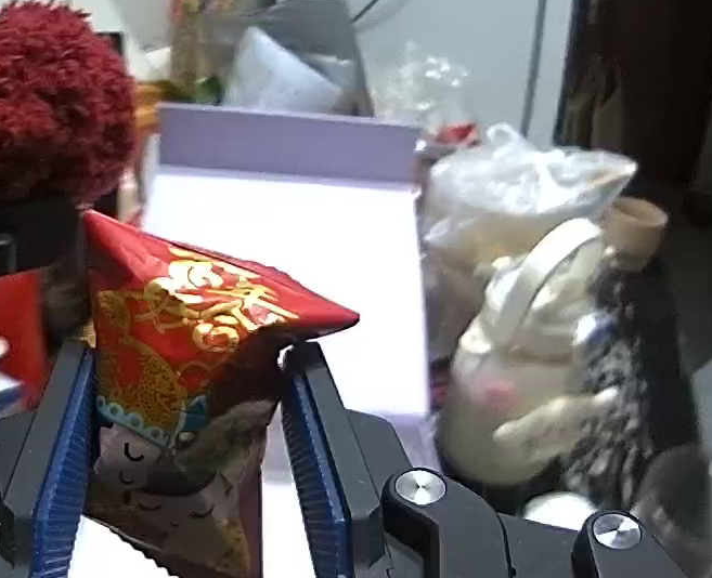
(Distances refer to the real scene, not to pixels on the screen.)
I'm wondering how far the point at x=146, y=329 is from the point at x=432, y=489.
0.050 m
Find out if the point at x=146, y=329 is farther than 0.07 m from the camera
Yep
What is the direct line distance between the point at x=10, y=342 and the point at x=293, y=101?
0.361 m
What is the true 3D distance from the point at x=641, y=119 to the point at x=557, y=142?
2.859 m
Along the viewing direction, how far away is the point at x=704, y=265?
2.793 m
Which has the lower depth value, the point at x=10, y=342 or the point at x=557, y=142?
The point at x=10, y=342
